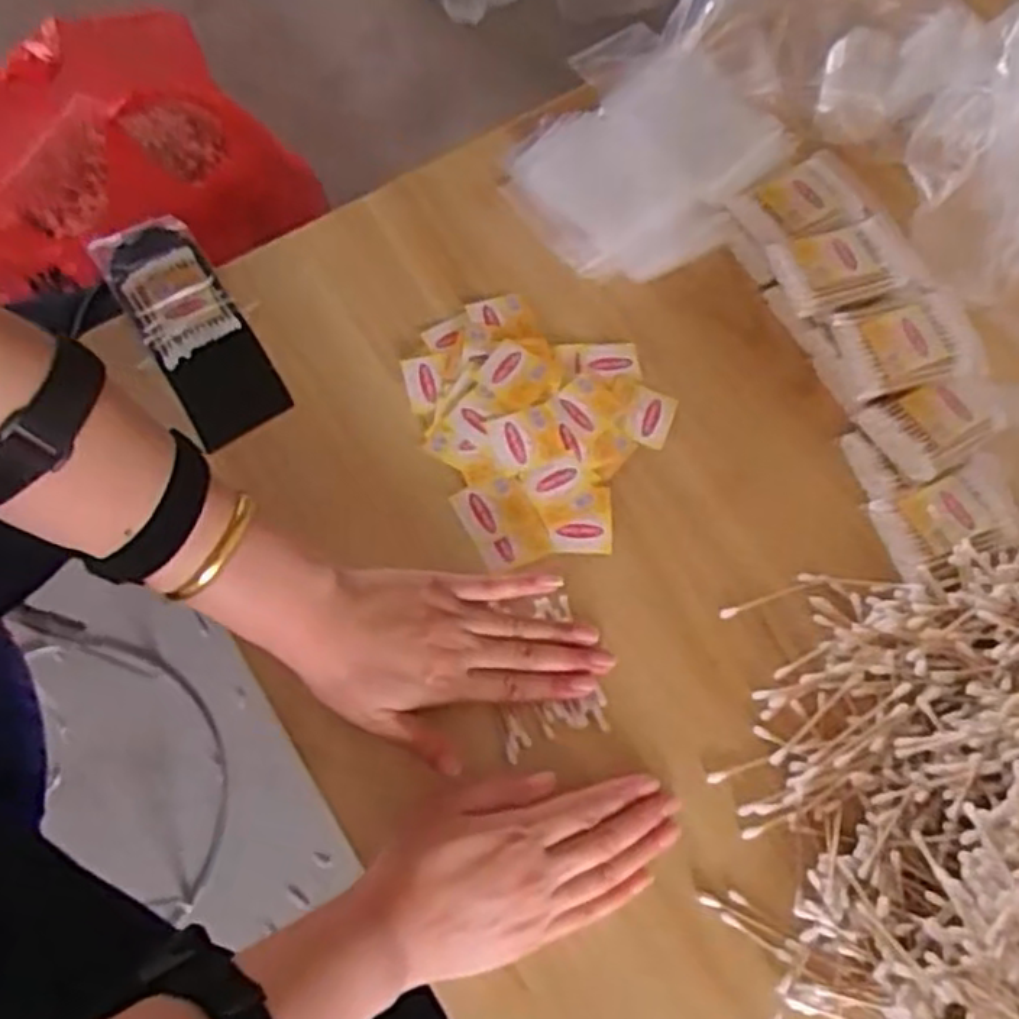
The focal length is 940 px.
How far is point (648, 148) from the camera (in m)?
0.63
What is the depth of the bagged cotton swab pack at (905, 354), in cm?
58.9
